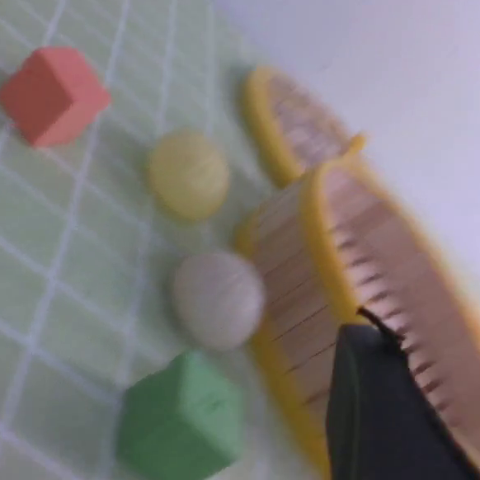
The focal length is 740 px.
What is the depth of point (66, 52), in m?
0.37
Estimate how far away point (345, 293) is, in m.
0.39
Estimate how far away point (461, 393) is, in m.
0.54
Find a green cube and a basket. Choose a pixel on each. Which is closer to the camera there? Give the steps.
Green cube: at (181, 411), depth ≈ 27.9 cm
Basket: at (317, 264), depth ≈ 40.2 cm
Compare the depths: 27.9 < 40.2
Closer to the camera: green cube
